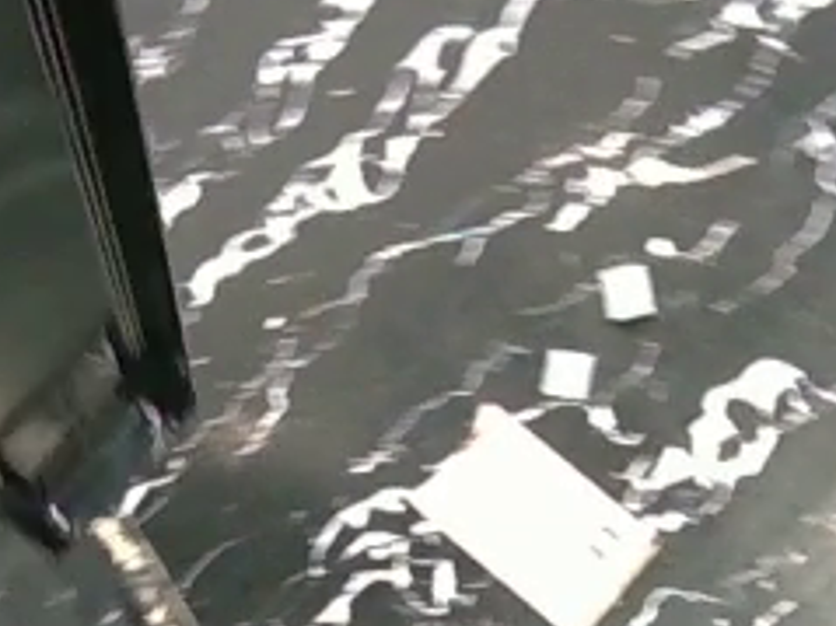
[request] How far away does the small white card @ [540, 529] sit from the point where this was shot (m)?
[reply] 0.414
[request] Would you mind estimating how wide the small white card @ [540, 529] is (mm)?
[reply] 39
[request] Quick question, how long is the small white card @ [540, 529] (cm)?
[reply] 6.8
